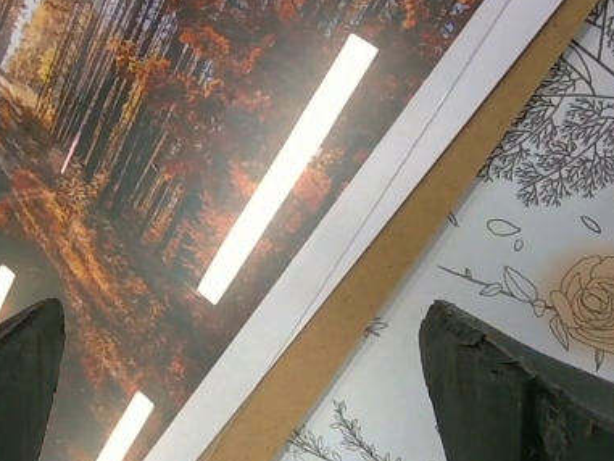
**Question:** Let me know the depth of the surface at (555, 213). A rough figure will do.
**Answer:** ~18 centimetres

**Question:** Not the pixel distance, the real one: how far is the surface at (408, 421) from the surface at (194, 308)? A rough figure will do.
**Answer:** ~8 centimetres

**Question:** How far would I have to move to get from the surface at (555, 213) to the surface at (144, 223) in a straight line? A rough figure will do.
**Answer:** ~13 centimetres

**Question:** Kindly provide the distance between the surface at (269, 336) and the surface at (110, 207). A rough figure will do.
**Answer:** ~8 centimetres

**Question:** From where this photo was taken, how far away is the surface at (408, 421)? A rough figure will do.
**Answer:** ~20 centimetres

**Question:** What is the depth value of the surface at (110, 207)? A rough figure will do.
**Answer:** ~23 centimetres

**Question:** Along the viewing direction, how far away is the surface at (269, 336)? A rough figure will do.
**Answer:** ~21 centimetres

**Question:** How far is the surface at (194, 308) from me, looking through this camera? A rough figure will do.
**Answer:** ~22 centimetres

